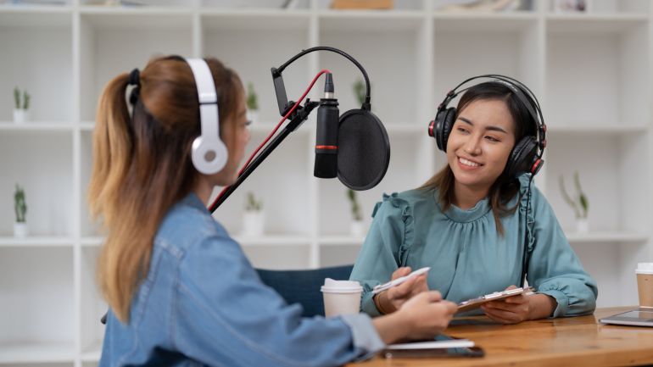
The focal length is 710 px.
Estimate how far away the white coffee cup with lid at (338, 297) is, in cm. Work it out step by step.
Opposite edges: (320, 290), (362, 290)
Actual span across the line of sight ≈ 8.5 cm
Span in pixels = 362 - 320 = 42 px
Distance = focal length × actual span / span in pixels = 710 × 8.5 / 42 = 143.7 cm
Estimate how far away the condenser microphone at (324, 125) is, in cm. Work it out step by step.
Opposite edges: (328, 72), (325, 178)
Actual span across the line of sight ≈ 21.3 cm
Span in pixels = √((328 - 325)² + (178 - 72)²) = 106 px
Distance = focal length × actual span / span in pixels = 710 × 21.3 / 106 = 142.7 cm
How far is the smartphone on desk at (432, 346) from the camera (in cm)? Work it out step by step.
Opposite edges: (383, 350), (483, 350)
Actual span across the line of sight ≈ 17.8 cm
Span in pixels = 483 - 383 = 100 px
Distance = focal length × actual span / span in pixels = 710 × 17.8 / 100 = 126.4 cm
